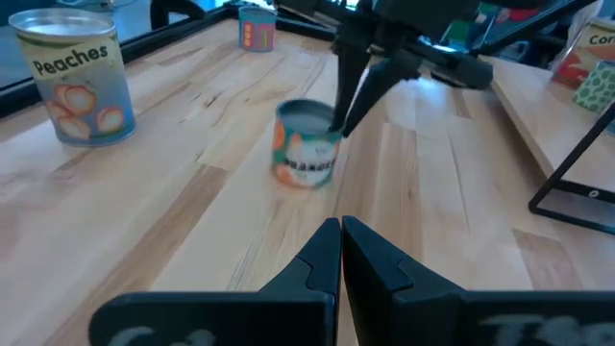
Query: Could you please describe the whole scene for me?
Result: A black robotic gripper is reaching towards a can on a light wooden table, with other cans standing further to the left and back. The jaws of another black gripper are at the bottom edge of the view. On the right is a raised wooden shelf with a black metal support and some packages on it.
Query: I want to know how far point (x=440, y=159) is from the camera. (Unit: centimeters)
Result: 36.9
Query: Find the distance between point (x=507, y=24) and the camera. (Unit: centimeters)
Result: 60.8
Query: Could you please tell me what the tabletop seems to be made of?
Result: Light-coloured wood.
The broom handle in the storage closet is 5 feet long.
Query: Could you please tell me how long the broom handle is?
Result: 5 feet.
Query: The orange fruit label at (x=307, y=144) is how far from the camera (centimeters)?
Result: 25.8
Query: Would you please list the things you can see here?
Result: I can see a wooden table, several cans, black robot grippers, and a raised wooden shelf with a black metal frame and some packages on it.
